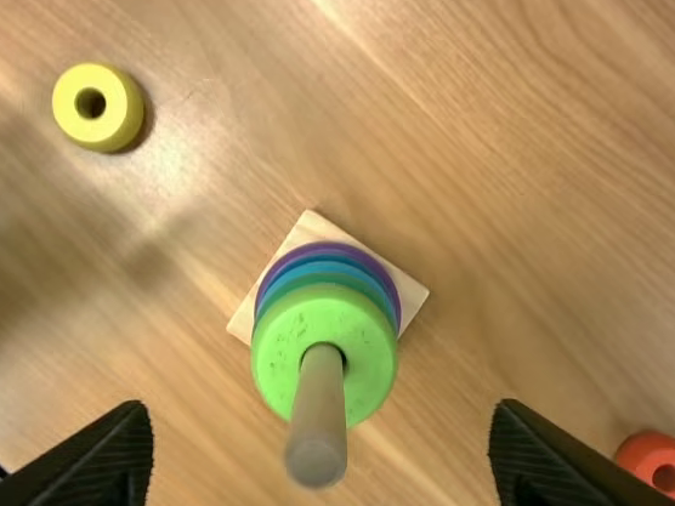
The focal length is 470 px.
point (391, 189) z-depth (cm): 27.9
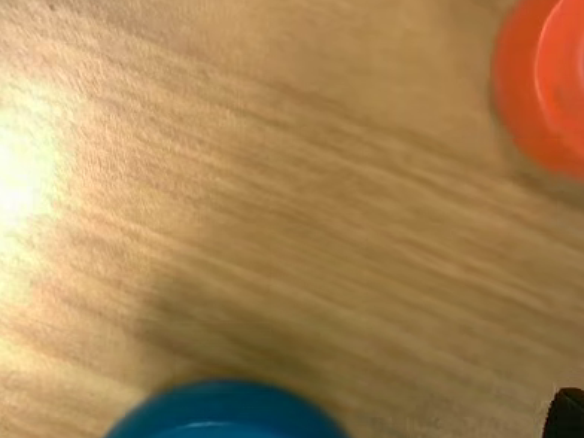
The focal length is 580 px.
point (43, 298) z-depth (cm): 12.9
